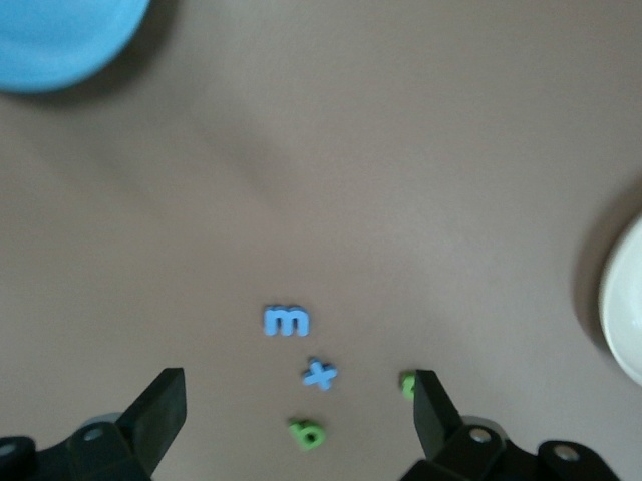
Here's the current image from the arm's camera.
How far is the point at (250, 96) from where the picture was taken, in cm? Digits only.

28.6

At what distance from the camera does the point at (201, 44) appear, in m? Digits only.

0.275

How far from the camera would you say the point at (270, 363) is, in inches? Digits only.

13.6

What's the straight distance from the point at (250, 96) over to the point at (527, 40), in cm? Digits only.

20.7

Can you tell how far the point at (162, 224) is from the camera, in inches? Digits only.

12.2

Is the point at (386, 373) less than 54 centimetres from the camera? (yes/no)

Yes.

